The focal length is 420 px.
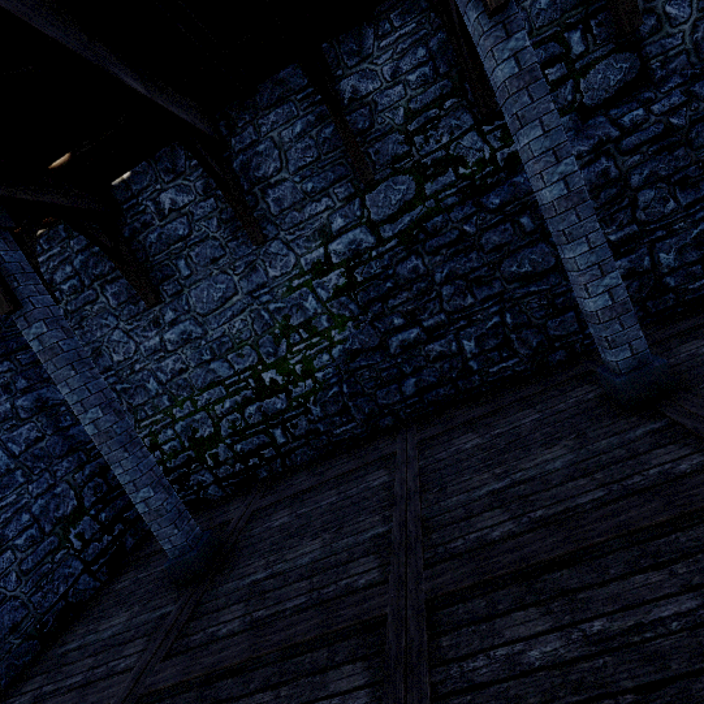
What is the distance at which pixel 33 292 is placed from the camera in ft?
17.2

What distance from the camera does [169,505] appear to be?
5.67 m

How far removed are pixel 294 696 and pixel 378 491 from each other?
261 cm

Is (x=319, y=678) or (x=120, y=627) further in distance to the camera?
(x=120, y=627)

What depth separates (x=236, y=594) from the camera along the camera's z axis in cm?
488

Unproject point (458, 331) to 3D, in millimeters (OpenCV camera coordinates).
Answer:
(1768, -344, 6837)

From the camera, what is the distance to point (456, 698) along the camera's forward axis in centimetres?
255

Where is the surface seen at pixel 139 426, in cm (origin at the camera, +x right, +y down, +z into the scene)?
(-418, 147, 831)

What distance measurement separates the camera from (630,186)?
587 cm

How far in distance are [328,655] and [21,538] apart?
5.79 meters

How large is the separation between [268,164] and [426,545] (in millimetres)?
6105

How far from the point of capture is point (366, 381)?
744cm

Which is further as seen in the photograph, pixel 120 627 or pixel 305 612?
pixel 120 627

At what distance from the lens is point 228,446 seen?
816cm

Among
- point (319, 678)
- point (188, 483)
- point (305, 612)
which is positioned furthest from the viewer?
point (188, 483)

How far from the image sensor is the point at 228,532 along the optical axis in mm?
6510

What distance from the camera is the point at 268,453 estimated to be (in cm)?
808

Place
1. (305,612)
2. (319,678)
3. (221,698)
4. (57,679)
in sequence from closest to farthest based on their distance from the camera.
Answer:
(319,678) → (221,698) → (305,612) → (57,679)

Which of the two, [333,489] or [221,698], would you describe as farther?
[333,489]

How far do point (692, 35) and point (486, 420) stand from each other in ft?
19.7

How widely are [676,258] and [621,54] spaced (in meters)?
3.02

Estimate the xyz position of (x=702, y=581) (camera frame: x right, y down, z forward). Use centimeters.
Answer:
(214, 140, 247)

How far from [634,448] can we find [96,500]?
28.4 feet
